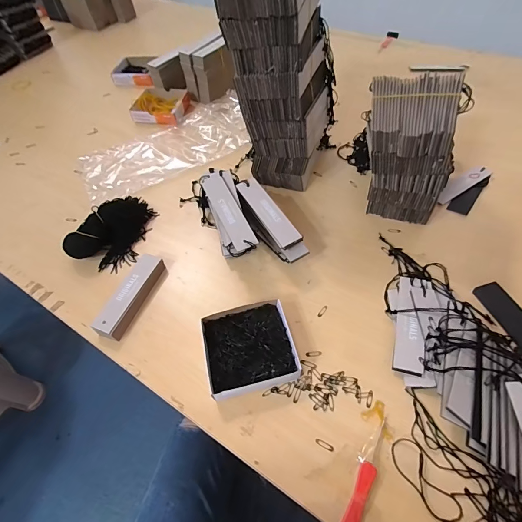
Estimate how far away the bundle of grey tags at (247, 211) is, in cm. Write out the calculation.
Endpoints: (201, 176), (308, 253)
True size ≈ 18.7 cm
Size in pixels = sqrt((308 - 201)^2 + (253 - 176)^2) = 132 px
Focal length ≈ 320 px
Depth = focal length * true size / size in pixels = 320 * 18.7 / 132 = 45.3 cm
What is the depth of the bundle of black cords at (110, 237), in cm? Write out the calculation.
Endpoints: (137, 197), (98, 272)
True size ≈ 13.6 cm
Size in pixels = sqrt((137 - 98)^2 + (272 - 197)^2) = 85 px
Depth = focal length * true size / size in pixels = 320 * 13.6 / 85 = 51.2 cm
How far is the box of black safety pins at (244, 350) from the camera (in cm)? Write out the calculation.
Endpoints: (205, 361), (293, 339)
True size ≈ 11.1 cm
Size in pixels = sqrt((293 - 205)^2 + (361 - 339)^2) = 91 px
Depth = focal length * true size / size in pixels = 320 * 11.1 / 91 = 39.0 cm
